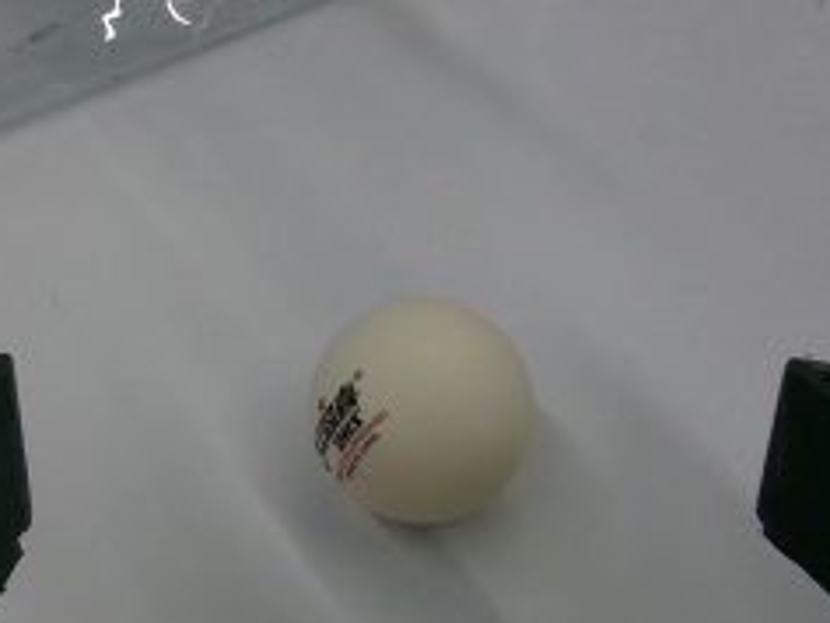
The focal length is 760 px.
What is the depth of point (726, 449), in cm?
15.3
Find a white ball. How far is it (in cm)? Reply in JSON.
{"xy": [425, 397], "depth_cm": 11.9}
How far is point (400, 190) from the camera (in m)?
0.194
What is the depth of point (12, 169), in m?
0.198
